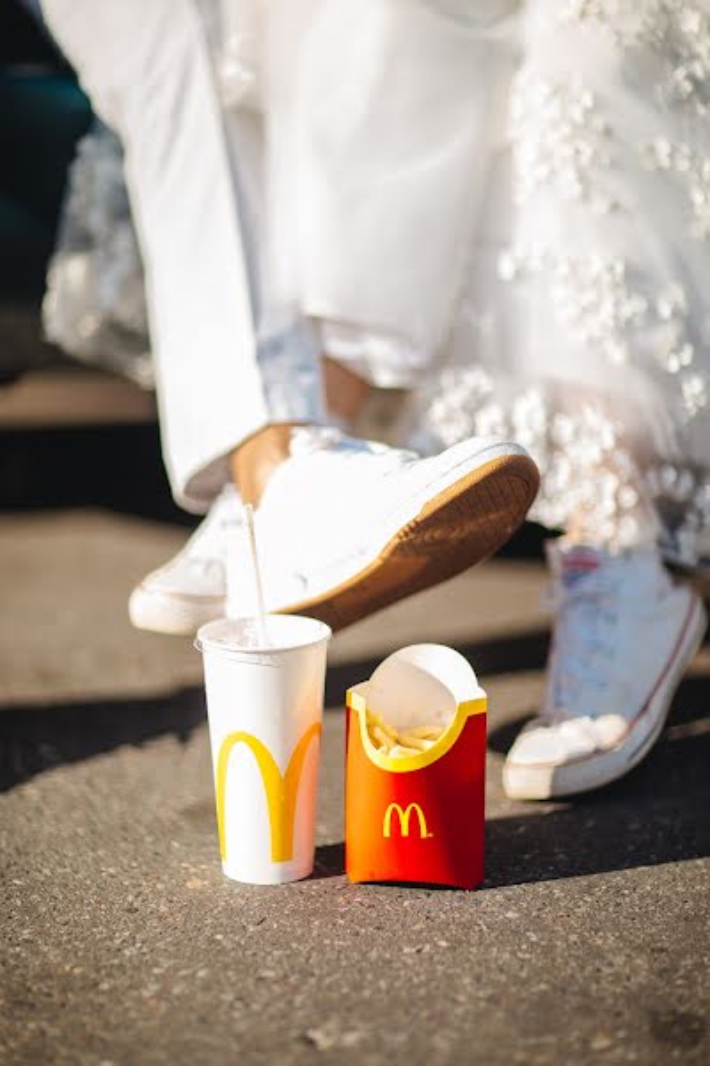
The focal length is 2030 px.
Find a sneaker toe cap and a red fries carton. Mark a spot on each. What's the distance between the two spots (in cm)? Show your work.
Sneaker toe cap: at (552, 743), depth: about 142.5 cm
Red fries carton: at (421, 782), depth: about 126.9 cm
Offset in the image plane: about 9.8 cm
Depth offset = 142.5 - 126.9 = 15.6 cm
Distance = sqrt(offset in the image plane^2 + depth offset^2) = sqrt(9.8^2 + 15.6^2) = 18.4 cm
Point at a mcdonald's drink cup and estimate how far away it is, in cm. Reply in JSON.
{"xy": [267, 739], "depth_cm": 127.8}
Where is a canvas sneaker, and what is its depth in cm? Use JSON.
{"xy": [377, 523], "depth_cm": 136.8}
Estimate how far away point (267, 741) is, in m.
1.279
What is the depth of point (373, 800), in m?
1.280
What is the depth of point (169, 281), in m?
1.542
